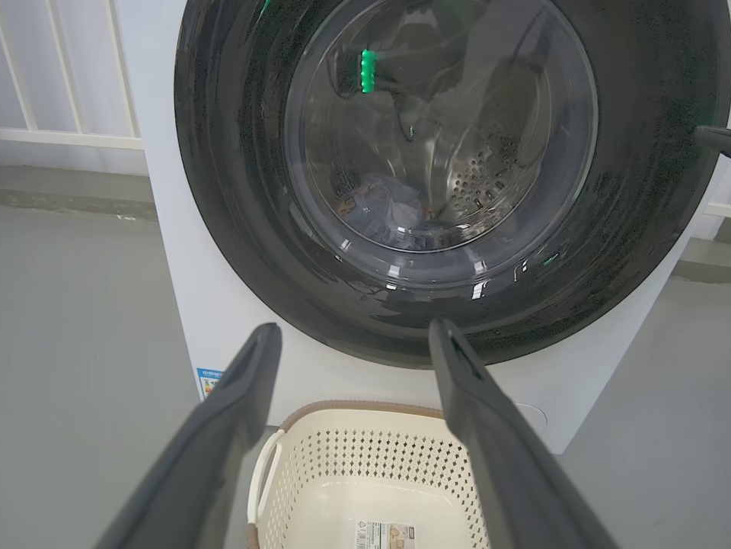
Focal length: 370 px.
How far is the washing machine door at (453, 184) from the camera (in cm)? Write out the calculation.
Real size ~ 44.1 cm
Opposite edges: (189, 184), (707, 184)
Size in the image = 707 - 189 = 518 px
Depth = focal length * real size / size in the image = 370 * 44.1 / 518 = 31.5 cm
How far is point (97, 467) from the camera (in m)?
0.520
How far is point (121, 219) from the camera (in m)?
1.182
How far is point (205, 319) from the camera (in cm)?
47.1
